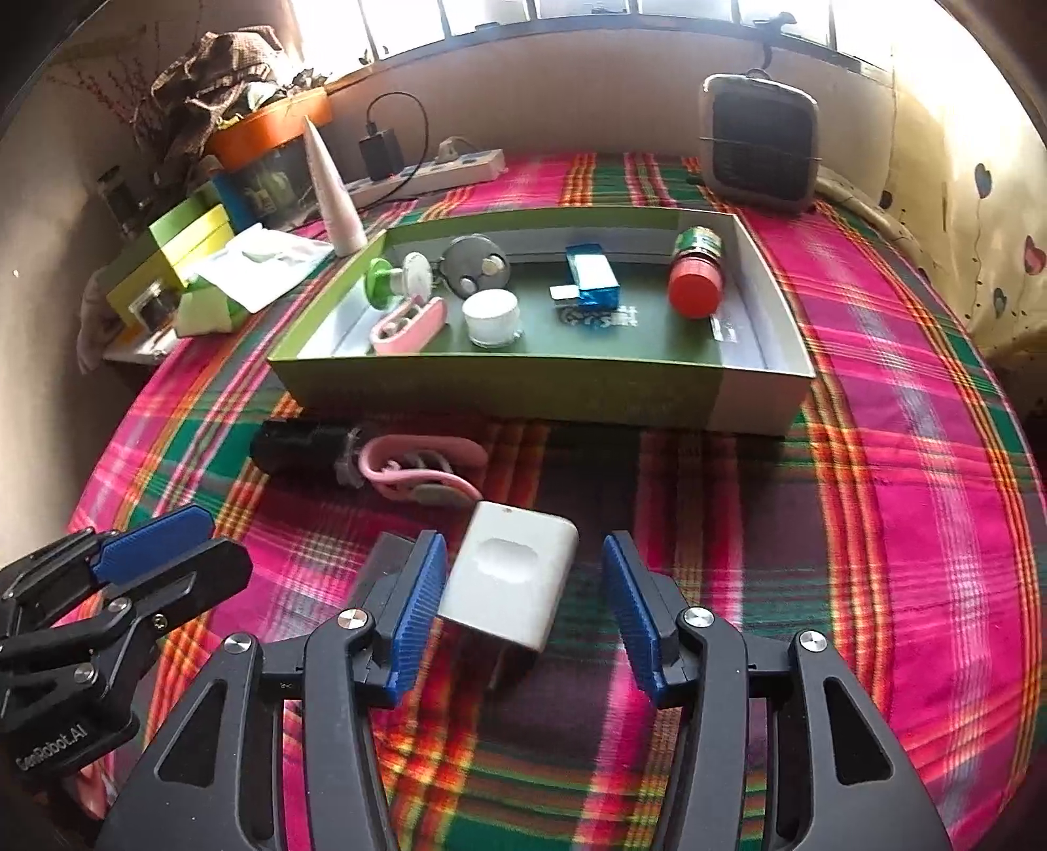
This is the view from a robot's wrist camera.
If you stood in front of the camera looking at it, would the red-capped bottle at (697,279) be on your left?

yes

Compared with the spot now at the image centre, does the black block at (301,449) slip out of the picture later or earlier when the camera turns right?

earlier

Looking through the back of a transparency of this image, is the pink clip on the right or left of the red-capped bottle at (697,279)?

right

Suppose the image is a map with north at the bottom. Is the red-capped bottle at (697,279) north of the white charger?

no

